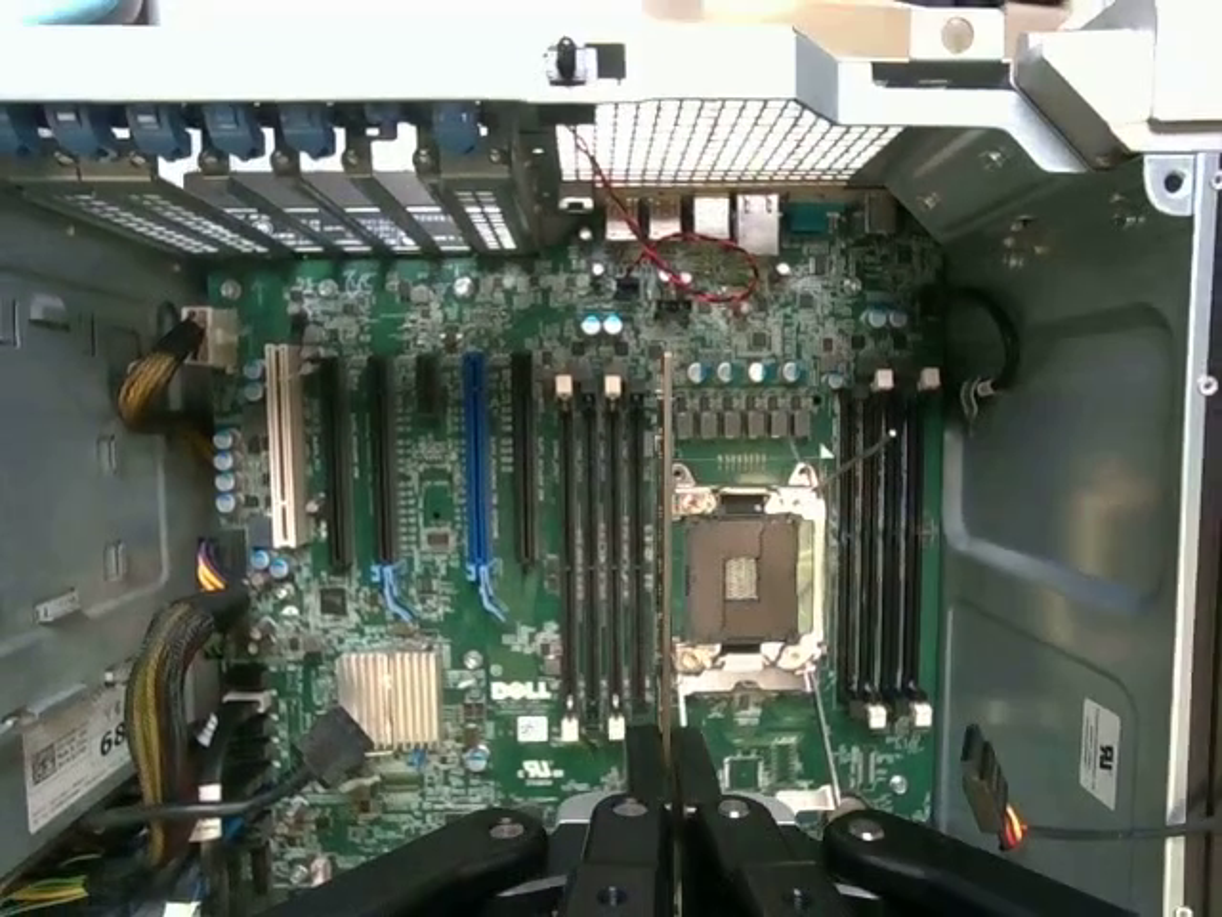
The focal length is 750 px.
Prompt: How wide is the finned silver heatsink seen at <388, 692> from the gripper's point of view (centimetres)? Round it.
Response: 4 centimetres.

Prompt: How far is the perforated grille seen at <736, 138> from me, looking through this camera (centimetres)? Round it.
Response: 24 centimetres.

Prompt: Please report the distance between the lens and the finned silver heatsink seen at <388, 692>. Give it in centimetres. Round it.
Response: 33 centimetres.

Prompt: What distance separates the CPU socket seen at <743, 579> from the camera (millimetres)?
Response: 339 millimetres.

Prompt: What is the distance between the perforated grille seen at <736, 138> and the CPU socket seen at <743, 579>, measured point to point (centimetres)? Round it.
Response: 19 centimetres.

